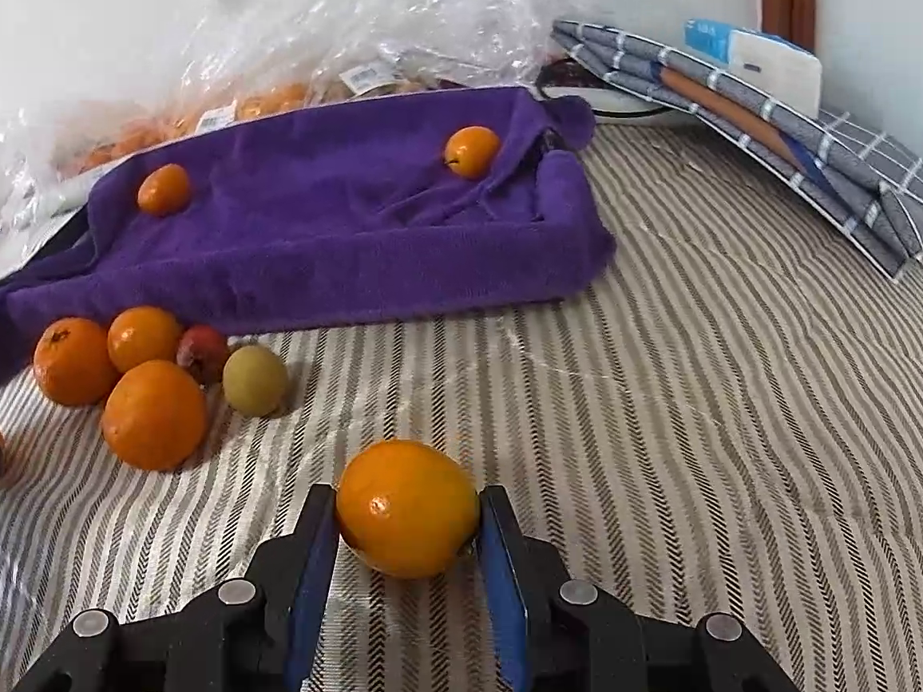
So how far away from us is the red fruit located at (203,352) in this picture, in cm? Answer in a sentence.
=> From the lens, the red fruit located at (203,352) is about 18 cm away.
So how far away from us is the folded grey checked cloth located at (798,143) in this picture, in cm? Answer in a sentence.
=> From the lens, the folded grey checked cloth located at (798,143) is about 19 cm away.
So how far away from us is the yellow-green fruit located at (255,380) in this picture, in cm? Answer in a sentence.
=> From the lens, the yellow-green fruit located at (255,380) is about 16 cm away.
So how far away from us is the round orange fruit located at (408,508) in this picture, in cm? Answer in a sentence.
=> From the lens, the round orange fruit located at (408,508) is about 10 cm away.
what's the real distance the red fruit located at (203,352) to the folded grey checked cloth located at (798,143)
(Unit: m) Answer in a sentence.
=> Measured in 3D, the distance from the red fruit located at (203,352) to the folded grey checked cloth located at (798,143) is 0.33 m.
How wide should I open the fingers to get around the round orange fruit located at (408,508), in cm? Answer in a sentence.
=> The breadth of the round orange fruit located at (408,508) is about 3 cm.
